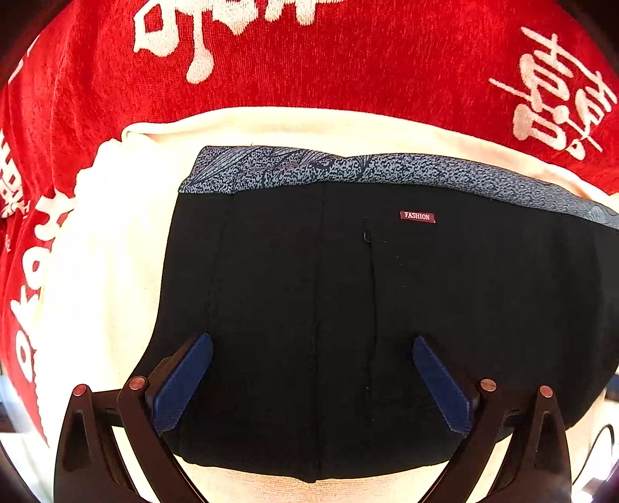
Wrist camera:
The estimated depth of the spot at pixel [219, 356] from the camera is 0.11 m.
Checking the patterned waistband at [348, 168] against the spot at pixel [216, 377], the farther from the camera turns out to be the patterned waistband at [348, 168].
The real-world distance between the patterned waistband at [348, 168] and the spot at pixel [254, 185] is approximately 0.06 m.
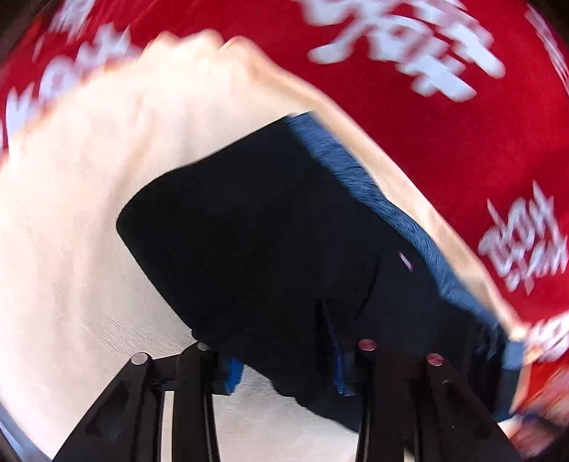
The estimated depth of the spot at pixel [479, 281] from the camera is 0.22 m.
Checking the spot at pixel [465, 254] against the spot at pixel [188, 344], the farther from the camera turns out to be the spot at pixel [465, 254].
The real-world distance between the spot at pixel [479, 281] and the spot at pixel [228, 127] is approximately 0.37 m.
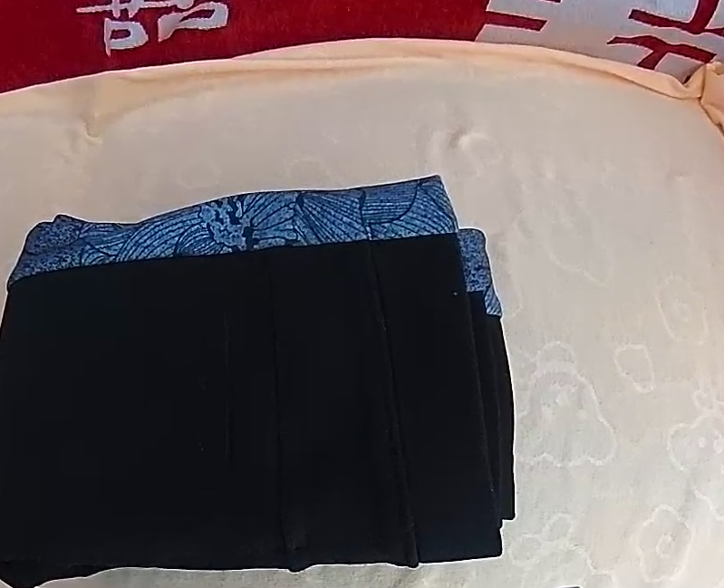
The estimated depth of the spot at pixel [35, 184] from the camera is 0.44 m.
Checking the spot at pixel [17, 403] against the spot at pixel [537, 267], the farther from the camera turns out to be the spot at pixel [537, 267].
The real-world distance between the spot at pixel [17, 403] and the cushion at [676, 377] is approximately 0.46 m.
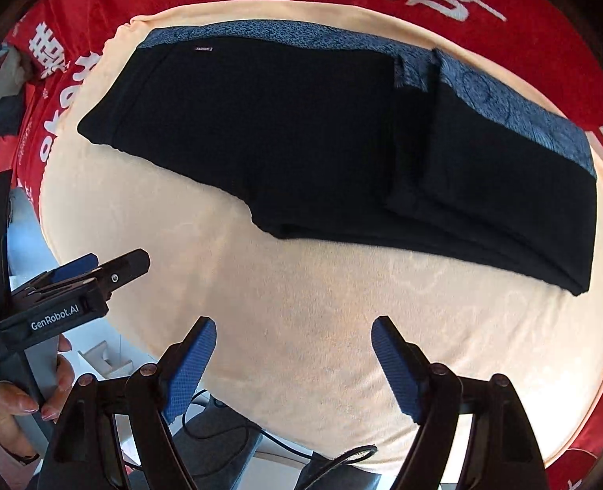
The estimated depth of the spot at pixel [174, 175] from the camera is 0.20 m.
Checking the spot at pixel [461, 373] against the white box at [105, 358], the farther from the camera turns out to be the white box at [105, 358].
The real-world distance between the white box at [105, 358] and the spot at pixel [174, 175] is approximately 1.33 m.
